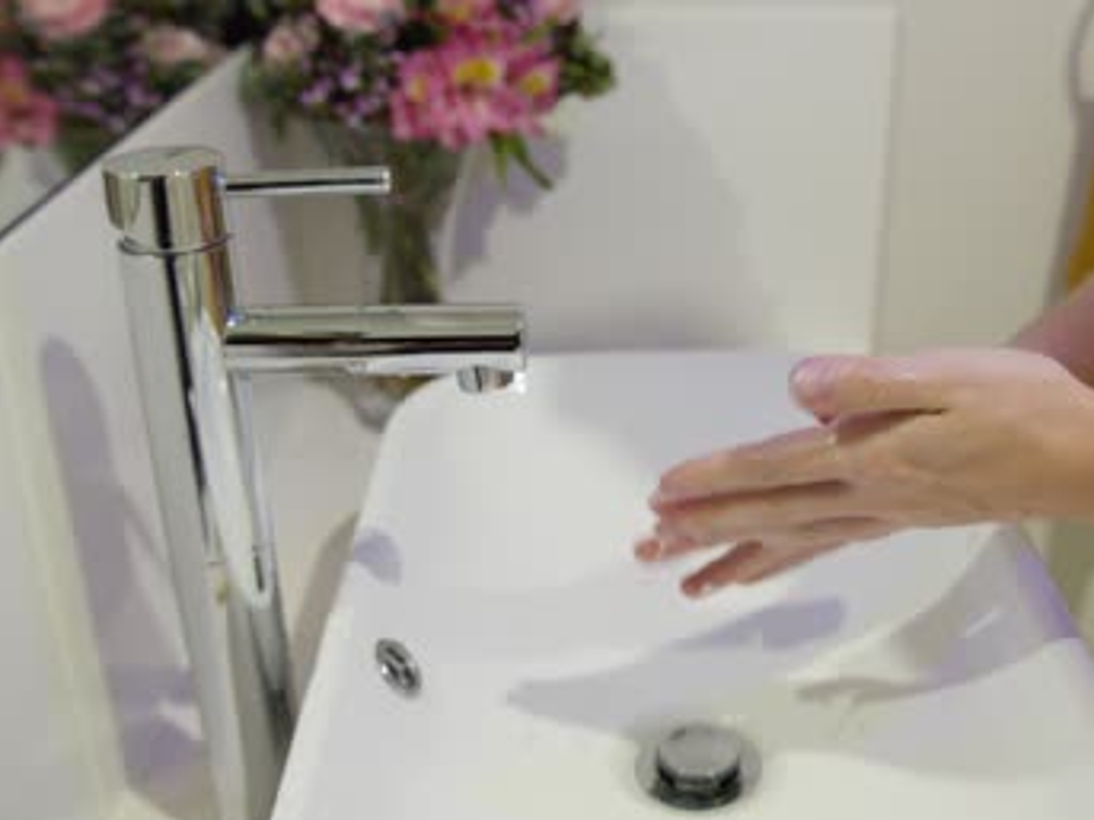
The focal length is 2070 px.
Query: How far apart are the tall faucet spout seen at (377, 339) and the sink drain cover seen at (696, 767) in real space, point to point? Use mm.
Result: 293
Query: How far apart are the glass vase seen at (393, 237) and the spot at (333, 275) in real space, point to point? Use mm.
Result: 72
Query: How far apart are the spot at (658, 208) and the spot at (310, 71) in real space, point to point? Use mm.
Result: 263
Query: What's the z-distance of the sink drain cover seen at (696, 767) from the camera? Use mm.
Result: 1014
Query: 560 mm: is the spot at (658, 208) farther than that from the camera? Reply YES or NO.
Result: YES
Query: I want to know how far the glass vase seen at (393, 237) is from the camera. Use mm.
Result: 1307
